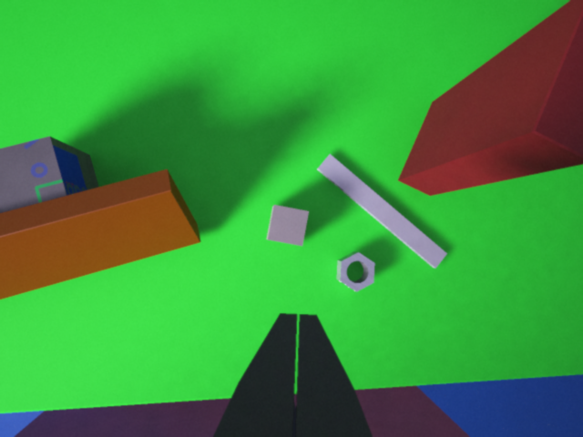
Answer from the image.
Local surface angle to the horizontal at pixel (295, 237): 0 degrees
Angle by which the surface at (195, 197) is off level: 0 degrees
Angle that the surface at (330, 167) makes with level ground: 0 degrees
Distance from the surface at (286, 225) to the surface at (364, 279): 7 cm
